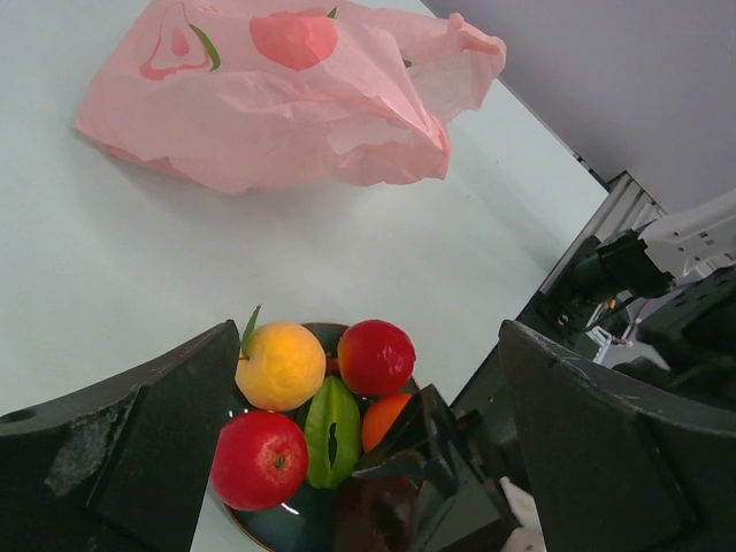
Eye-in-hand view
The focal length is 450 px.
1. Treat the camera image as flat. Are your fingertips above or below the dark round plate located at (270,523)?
above
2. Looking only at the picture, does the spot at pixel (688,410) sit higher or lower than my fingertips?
lower
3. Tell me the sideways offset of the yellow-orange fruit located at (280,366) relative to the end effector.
left by 7.4 cm
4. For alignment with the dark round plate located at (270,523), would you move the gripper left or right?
left
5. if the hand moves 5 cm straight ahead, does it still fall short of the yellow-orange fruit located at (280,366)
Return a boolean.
true
